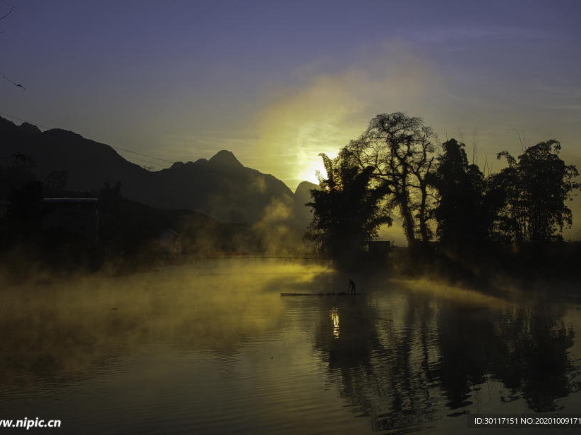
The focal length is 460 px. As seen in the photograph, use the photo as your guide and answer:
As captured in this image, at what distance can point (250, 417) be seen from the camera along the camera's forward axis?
710cm

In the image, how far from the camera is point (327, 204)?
4718 cm

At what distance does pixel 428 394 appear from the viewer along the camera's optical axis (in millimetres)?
8389

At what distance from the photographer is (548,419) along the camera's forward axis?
7.39 m

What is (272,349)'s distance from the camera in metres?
11.9

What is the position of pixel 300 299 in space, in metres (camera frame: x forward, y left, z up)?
(24.02, -0.50, -4.30)

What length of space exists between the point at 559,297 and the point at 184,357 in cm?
2266

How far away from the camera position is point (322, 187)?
164 feet

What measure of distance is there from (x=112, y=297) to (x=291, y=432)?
19997mm

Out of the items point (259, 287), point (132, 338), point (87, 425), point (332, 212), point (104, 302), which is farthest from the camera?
point (332, 212)

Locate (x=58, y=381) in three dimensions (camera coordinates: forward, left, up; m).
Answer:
(8.88, 4.56, -3.22)

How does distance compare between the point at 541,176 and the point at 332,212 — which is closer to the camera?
the point at 541,176

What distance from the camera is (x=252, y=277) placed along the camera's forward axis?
4090cm

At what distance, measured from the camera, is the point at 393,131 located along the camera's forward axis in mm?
40621

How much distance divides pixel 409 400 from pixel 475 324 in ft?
30.1

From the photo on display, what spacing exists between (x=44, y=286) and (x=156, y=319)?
16420mm

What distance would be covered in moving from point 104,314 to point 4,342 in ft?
17.5

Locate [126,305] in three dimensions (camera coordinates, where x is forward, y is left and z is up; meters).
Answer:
(20.95, 7.58, -4.07)

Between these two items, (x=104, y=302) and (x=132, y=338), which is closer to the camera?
(x=132, y=338)

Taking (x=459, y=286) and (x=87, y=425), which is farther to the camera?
(x=459, y=286)

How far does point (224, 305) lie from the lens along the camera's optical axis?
69.4ft

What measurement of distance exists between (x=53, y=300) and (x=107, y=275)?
17125 mm

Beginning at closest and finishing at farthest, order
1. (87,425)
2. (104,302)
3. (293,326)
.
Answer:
(87,425) < (293,326) < (104,302)
